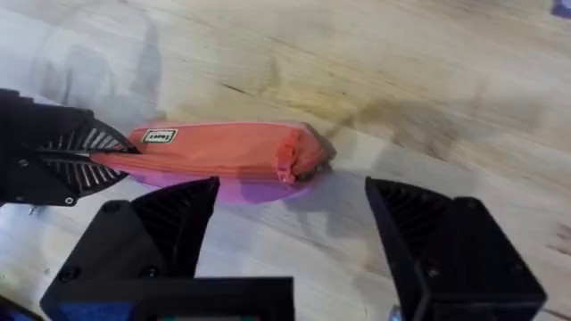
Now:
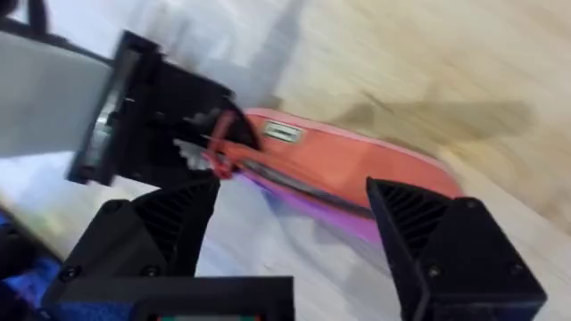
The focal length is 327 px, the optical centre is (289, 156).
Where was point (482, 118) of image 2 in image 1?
[318, 76]
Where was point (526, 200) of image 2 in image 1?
[376, 132]
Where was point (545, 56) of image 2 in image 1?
[347, 13]
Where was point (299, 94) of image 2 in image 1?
[174, 103]
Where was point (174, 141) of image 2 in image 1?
[48, 163]
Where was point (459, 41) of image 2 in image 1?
[280, 21]
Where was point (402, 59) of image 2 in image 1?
[243, 49]
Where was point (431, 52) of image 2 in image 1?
[262, 37]
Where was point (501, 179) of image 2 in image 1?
[350, 122]
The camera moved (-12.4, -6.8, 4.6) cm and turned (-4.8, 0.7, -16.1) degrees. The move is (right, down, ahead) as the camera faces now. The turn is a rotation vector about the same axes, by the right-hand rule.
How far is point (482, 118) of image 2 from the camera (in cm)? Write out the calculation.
Same point in image 1: (318, 76)
Lens distortion: small
Without the rotation = (318, 76) rotated by (4.8, -0.7, 16.1) degrees = (340, 58)
Disparity in x = 340 - 482 = -142 px
Pixels from centre = 340 - 289 = 51 px
Depth = (focal length * move right - pixels from centre * move ahead) / disparity = (327 * (-12.4) - 51 * 4.6) / (-142) = (-4054.8 - 234.6) / (-142) = -4289.4 / (-142) = 30.2 cm
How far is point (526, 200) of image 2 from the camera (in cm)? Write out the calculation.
Same point in image 1: (376, 132)
Lens distortion: small
Without the rotation = (376, 132) rotated by (4.8, -0.7, 16.1) degrees = (379, 129)
Disparity in x = 379 - 526 = -147 px
Pixels from centre = 379 - 289 = 90 px
Depth = (focal length * move right - pixels from centre * move ahead) / disparity = (327 * (-12.4) - 90 * 4.6) / (-147) = (-4054.8 - 414) / (-147) = -4468.8 / (-147) = 30.4 cm
